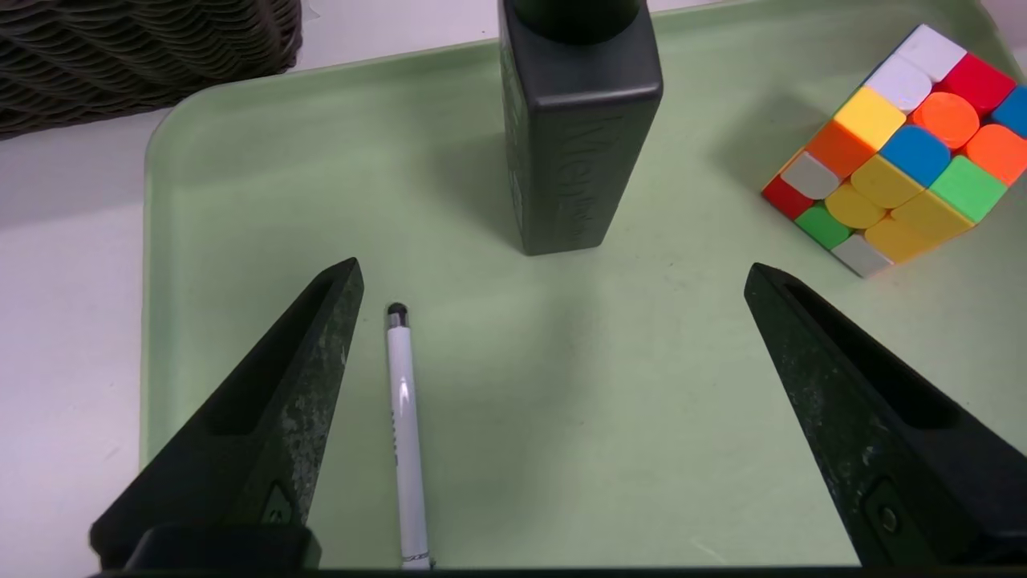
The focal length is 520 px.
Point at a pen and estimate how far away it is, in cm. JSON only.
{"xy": [401, 358], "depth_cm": 20.0}
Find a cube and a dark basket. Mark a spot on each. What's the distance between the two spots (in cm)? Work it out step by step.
Cube: at (903, 171), depth ≈ 16.3 cm
Dark basket: at (105, 59), depth ≈ 19.5 cm
Offset in the image plane ≈ 28.4 cm
Depth offset = 19.5 - 16.3 = 3.2 cm
Distance = sqrt(offset in the image plane^2 + depth offset^2) = sqrt(28.4^2 + 3.2^2) = 28.6 cm
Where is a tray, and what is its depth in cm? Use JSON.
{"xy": [614, 444], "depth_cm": 19.4}
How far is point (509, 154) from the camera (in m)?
0.19
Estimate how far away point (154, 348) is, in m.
0.20
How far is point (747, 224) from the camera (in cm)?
21.9
